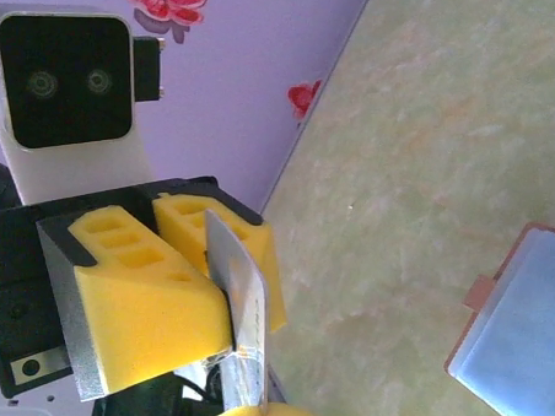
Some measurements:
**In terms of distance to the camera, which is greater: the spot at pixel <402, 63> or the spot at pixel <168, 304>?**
The spot at pixel <402, 63>

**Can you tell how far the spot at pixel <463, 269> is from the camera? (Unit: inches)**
12.6 in

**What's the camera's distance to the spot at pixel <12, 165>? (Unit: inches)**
6.1 in

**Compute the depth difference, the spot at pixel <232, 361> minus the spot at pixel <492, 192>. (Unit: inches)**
-8.3 in

